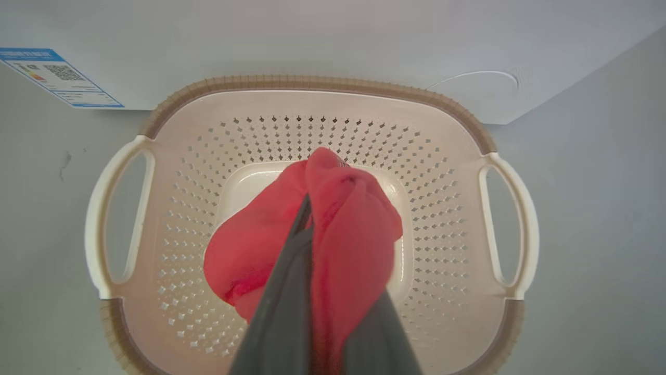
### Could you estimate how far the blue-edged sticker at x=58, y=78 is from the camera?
0.26 meters

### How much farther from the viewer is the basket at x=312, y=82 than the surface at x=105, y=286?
0.07 meters

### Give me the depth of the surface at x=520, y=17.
0.19 meters

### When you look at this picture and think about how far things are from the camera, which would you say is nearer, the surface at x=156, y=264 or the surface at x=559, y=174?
The surface at x=156, y=264

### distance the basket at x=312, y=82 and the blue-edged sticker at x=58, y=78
0.29 meters

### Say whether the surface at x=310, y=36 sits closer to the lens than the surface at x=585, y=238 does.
Yes

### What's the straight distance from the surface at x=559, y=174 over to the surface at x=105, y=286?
0.57 meters

